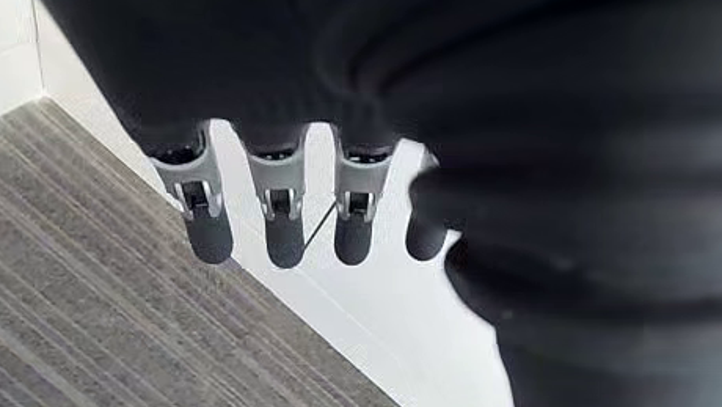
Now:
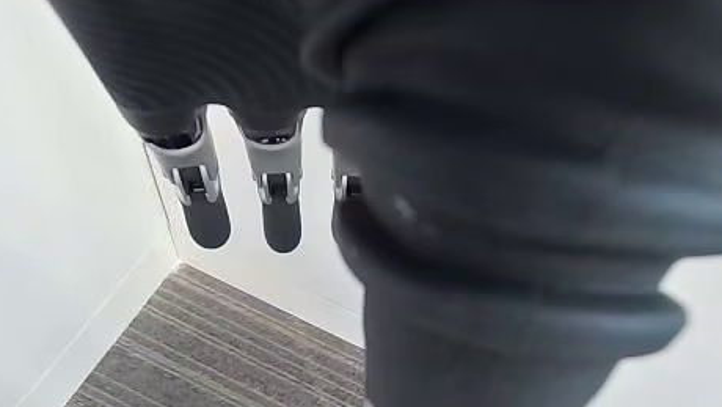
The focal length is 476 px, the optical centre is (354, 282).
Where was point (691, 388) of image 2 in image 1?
hidden
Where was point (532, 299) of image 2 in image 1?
moved
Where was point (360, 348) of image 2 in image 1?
hidden
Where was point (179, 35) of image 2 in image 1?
on the gripper
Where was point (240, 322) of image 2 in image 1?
[97, 181]
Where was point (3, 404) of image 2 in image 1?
out of view
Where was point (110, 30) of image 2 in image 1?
on the gripper
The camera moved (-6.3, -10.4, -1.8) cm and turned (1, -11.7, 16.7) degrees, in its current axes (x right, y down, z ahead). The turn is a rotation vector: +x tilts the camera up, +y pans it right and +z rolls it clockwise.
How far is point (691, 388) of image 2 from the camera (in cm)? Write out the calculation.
Same point in image 1: hidden, so can't triangulate
Estimated depth: about 46.7 cm
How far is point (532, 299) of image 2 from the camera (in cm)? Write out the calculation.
Same point in image 1: it moved, so can't triangulate
Estimated depth: about 6.4 cm
